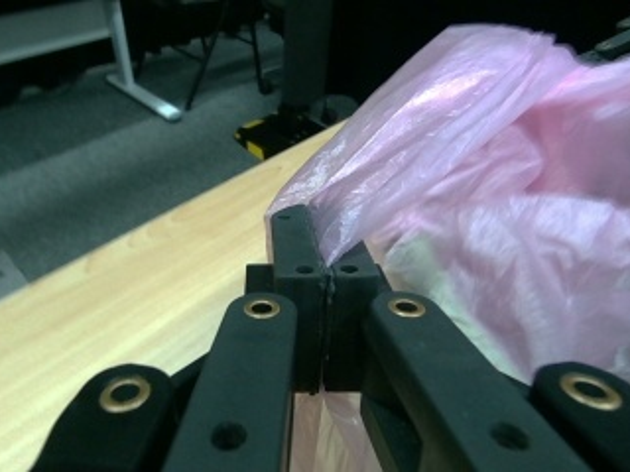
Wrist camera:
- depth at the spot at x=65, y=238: 120.9 centimetres
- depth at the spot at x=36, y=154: 147.2 centimetres
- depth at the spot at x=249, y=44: 237.7 centimetres
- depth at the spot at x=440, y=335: 7.0 centimetres
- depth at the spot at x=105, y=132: 161.9 centimetres
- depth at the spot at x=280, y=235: 10.0 centimetres
